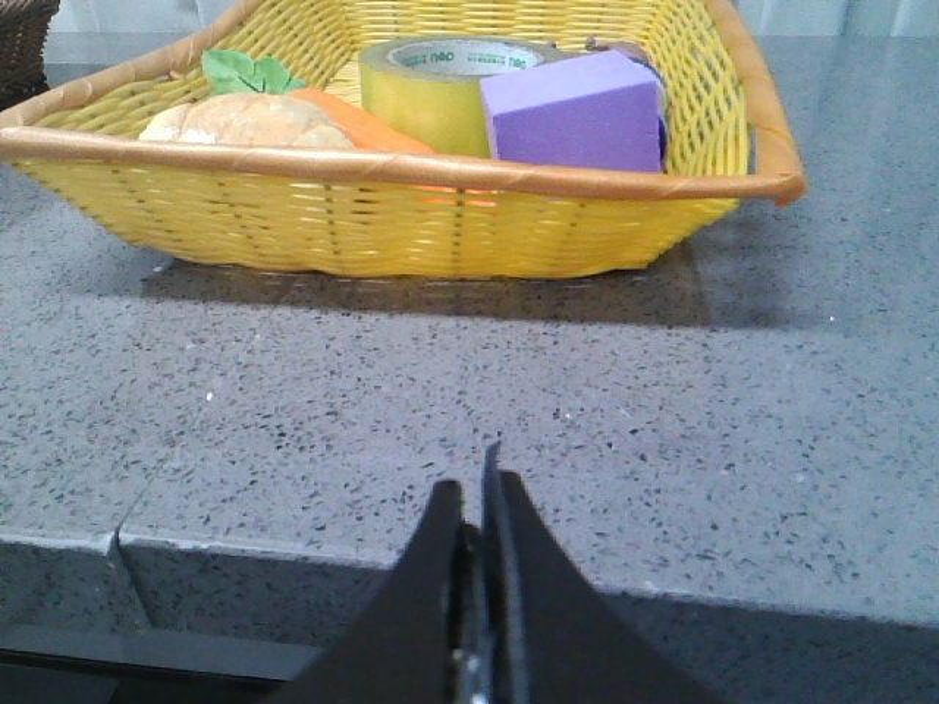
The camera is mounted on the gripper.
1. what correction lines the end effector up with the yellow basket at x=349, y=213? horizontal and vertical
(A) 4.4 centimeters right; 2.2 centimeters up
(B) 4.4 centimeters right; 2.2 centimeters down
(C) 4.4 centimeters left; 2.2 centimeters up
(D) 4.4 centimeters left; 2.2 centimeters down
(C) 4.4 centimeters left; 2.2 centimeters up
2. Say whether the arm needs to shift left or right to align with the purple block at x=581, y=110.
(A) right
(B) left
(A) right
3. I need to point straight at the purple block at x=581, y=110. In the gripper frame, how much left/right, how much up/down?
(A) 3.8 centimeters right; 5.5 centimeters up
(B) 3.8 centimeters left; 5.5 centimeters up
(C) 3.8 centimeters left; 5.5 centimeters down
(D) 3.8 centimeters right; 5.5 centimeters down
(A) 3.8 centimeters right; 5.5 centimeters up
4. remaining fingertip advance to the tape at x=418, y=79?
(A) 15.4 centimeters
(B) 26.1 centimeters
(B) 26.1 centimeters
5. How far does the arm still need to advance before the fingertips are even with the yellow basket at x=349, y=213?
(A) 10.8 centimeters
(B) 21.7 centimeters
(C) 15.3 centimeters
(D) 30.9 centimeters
(C) 15.3 centimeters
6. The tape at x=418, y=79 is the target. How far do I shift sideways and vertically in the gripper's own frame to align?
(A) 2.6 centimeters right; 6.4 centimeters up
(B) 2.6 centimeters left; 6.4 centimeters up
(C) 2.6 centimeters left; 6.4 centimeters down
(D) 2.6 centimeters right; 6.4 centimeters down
(B) 2.6 centimeters left; 6.4 centimeters up
